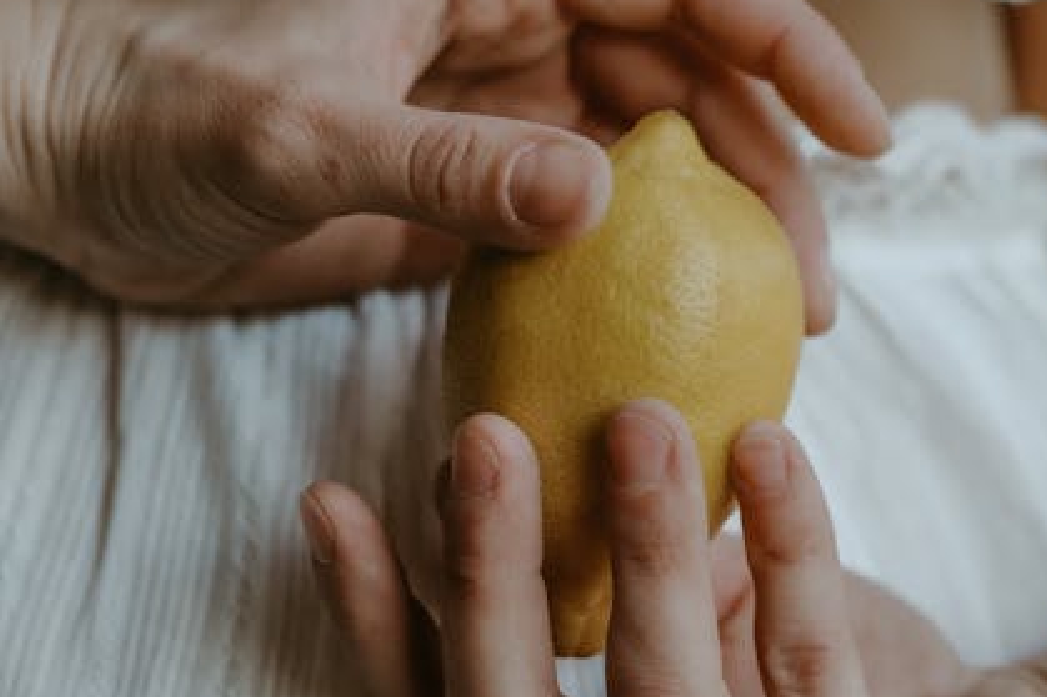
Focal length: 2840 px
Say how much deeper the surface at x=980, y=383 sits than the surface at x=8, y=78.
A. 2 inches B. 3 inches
B. 3 inches

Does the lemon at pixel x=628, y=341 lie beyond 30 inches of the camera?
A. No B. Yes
A. No

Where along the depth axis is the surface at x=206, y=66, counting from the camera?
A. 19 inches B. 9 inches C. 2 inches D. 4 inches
A. 19 inches

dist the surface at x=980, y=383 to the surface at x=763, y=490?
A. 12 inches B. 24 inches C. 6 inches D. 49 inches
C. 6 inches

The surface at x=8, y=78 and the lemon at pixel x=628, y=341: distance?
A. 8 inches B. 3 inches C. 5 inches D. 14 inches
C. 5 inches

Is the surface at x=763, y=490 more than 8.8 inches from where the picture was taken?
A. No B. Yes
B. Yes

